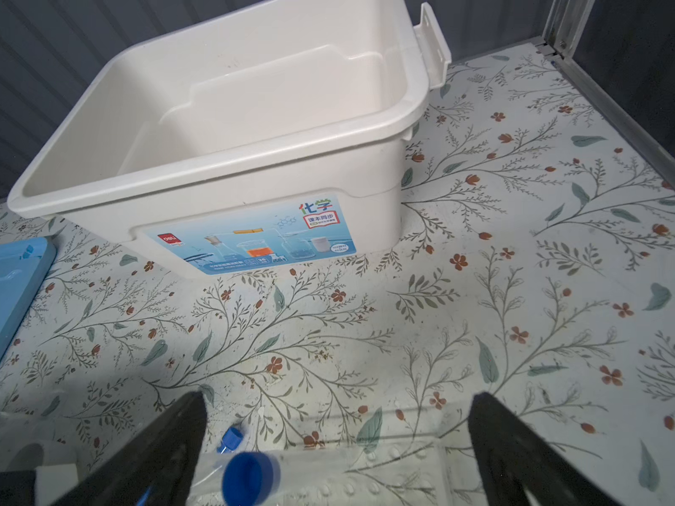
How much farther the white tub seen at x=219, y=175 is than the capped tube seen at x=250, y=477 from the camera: 0.08 m.
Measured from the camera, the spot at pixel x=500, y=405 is 0.09 m away.
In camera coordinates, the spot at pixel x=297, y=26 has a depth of 0.30 m.
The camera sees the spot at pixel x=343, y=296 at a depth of 0.30 m.
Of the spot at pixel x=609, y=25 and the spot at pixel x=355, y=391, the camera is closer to the spot at pixel x=355, y=391.
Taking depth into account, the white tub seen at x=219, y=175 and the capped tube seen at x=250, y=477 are 0.15 m apart.
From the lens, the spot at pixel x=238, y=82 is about 0.35 m away.
